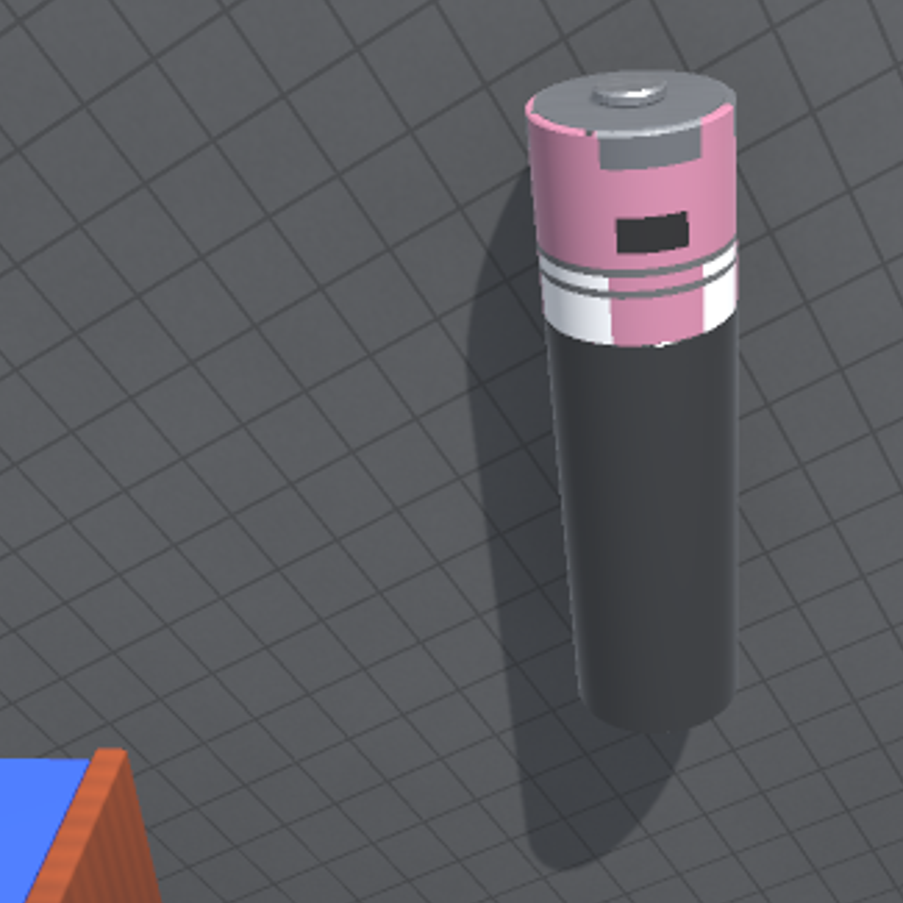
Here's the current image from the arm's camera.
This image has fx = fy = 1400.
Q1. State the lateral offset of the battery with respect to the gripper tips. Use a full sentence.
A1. Measured left/right from the fingertips, the battery sits 6 millimetres right.

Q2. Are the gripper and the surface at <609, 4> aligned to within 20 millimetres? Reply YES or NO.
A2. NO

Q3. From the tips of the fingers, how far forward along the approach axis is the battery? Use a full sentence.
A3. In the pointing direction, the distance still to close between the jaws and the battery is 35 millimetres.

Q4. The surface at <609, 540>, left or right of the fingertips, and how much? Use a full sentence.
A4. The sideways correction needed to align the end effector with the surface at <609, 540> is 3 millimetres right.

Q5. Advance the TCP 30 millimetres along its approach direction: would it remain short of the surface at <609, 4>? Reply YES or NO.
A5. YES

